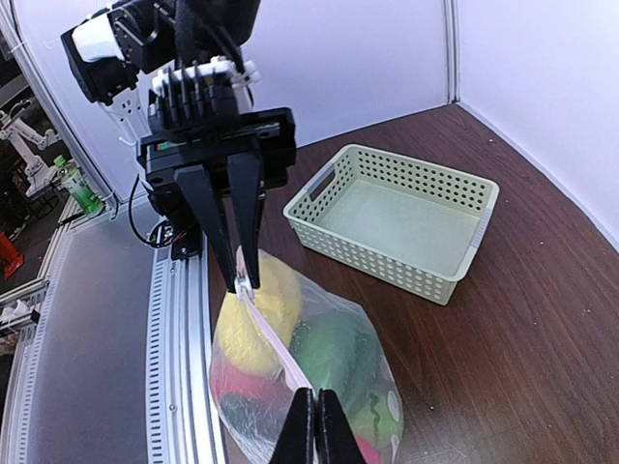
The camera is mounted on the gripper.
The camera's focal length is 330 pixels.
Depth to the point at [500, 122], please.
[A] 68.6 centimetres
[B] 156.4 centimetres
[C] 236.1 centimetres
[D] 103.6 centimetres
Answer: A
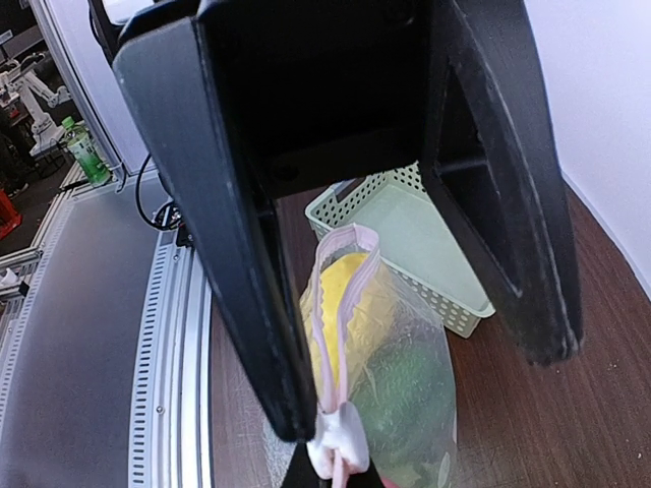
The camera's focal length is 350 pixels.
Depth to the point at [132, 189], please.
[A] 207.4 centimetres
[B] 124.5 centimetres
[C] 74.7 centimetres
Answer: C
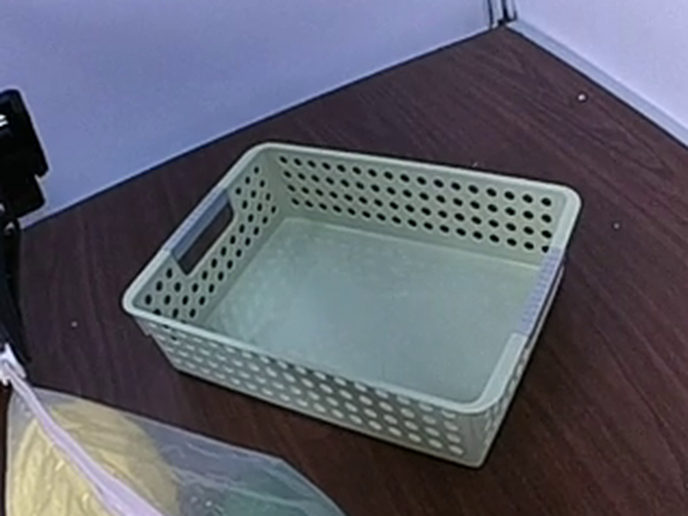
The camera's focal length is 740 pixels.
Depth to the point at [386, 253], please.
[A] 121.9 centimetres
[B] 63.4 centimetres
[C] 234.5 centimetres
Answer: B
